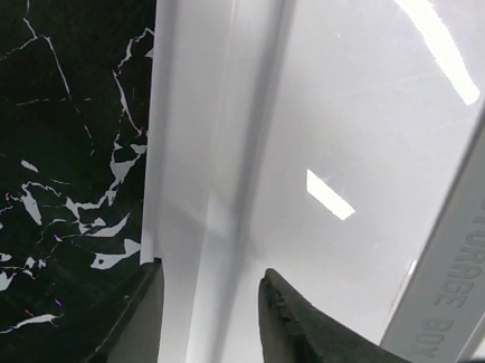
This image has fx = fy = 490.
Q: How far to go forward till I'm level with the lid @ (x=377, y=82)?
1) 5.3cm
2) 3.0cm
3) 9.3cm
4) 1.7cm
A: 2) 3.0cm
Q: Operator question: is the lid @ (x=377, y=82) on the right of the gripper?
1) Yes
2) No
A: 1) Yes
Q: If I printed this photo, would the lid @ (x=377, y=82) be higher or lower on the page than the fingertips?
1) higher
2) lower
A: 1) higher
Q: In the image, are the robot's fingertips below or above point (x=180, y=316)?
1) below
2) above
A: 2) above
